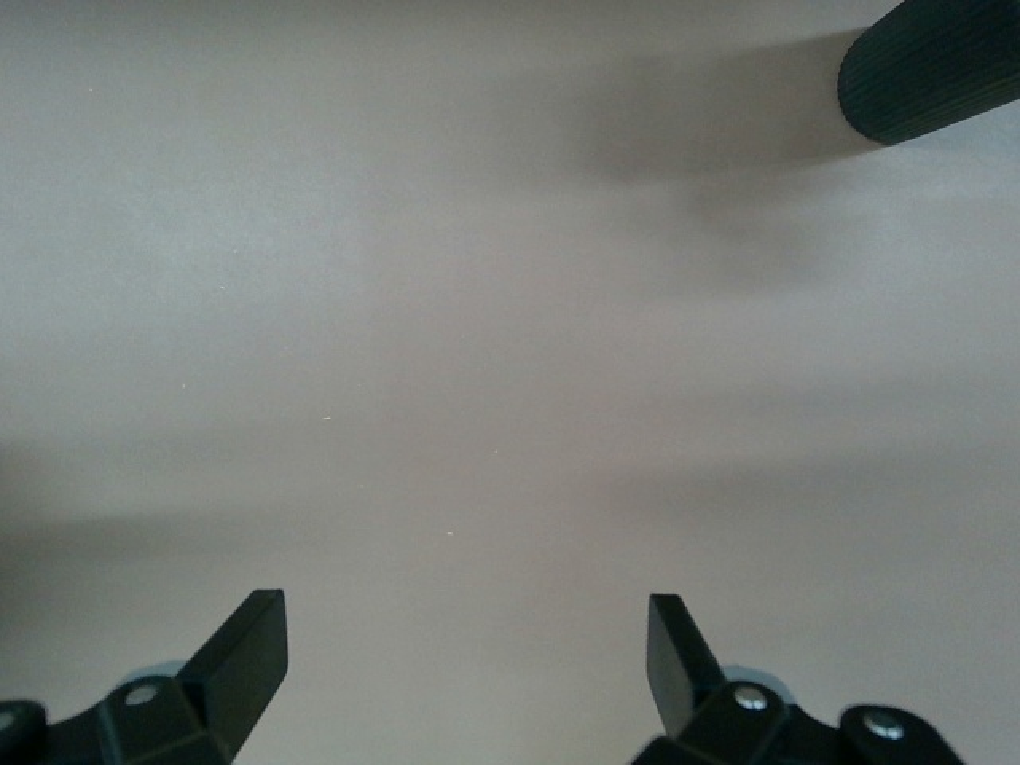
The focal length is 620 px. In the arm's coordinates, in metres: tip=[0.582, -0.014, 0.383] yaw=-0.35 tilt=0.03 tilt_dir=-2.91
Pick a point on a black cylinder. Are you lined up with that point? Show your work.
Black cylinder: at (936, 64)
Where the gripper would land: (507, 396)
Error right in the picture: about 0.272 m
Error up in the picture: about 0.225 m
Picture right, in the arm's axes = (cos(yaw), sin(yaw)) = (cos(-0.35), sin(-0.35)) = (0.939, -0.343)
Picture up, in the arm's axes = (-sin(yaw), cos(yaw)) = (0.343, 0.939)
Move = error right * picture right + error up * picture up = 0.272 * (0.939, -0.343) + 0.225 * (0.343, 0.939) = (0.333, 0.118) m
New position = tip + move = (0.582, -0.014) + (0.333, 0.118) = (0.915, 0.104) m
Distance to move = sqrt(0.333^2 + 0.118^2) = 0.353 m
Lined up (within 0.02 m)? 0.353 >= 0.02, so no
